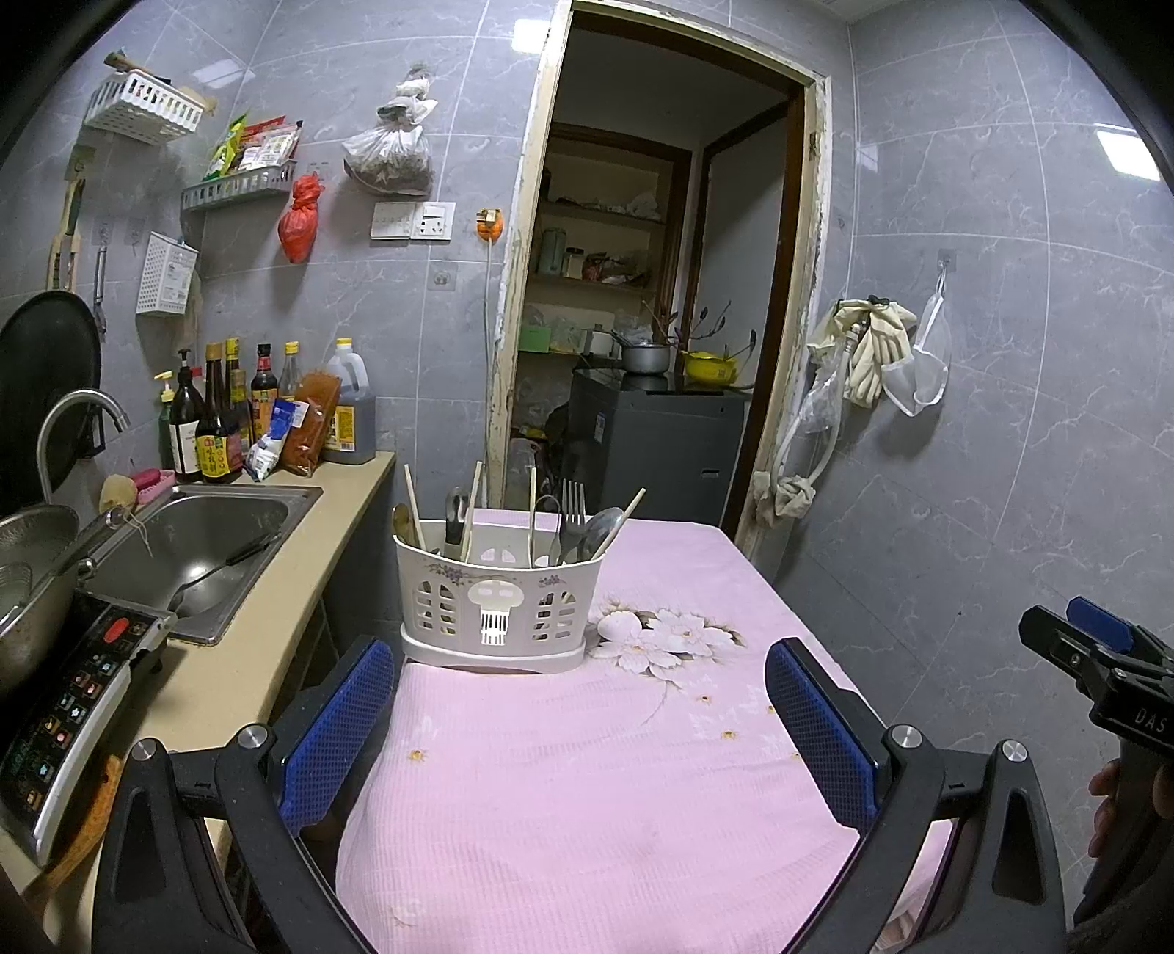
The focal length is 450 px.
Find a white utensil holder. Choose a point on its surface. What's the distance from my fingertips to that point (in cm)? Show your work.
Where the fingertips would meet: at (579, 629), depth ~ 13.1 cm
White utensil holder: at (486, 614), depth ~ 38.3 cm
Ahead = object depth - fingertip depth = 38.3 - 13.1 = 25.2 cm
Right of the fingertips ~ -8.2 cm
Down from the fingertips ~ 5.6 cm
Total distance = sqrt(ahead**2 + right**2 + down**2) = sqrt(25.2**2 + (-8.2)**2 + 5.6**2) = 27.1 cm
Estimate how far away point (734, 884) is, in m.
0.222
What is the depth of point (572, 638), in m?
0.424
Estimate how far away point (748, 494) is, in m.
1.202
